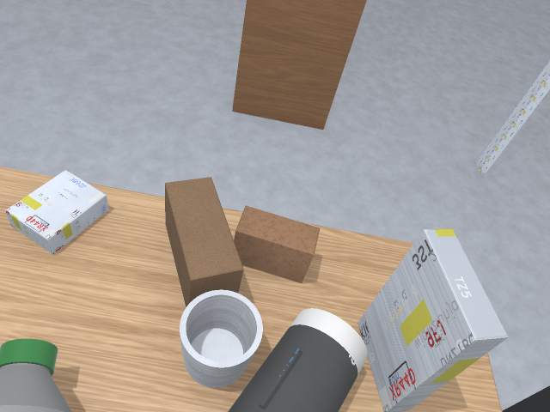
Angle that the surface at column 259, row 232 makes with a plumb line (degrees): 89
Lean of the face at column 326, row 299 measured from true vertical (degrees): 90
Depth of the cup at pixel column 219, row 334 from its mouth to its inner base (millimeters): 42
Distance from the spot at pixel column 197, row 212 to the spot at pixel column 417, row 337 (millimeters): 167
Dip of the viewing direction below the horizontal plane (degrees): 48
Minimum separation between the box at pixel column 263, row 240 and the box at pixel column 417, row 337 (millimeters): 52
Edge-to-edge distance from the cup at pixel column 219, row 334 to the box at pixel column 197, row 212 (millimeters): 7
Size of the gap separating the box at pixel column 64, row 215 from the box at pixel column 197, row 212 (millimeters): 48
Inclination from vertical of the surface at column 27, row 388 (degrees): 48
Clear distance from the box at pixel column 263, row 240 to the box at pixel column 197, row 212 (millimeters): 7
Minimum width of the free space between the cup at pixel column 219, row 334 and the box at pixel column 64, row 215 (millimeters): 121
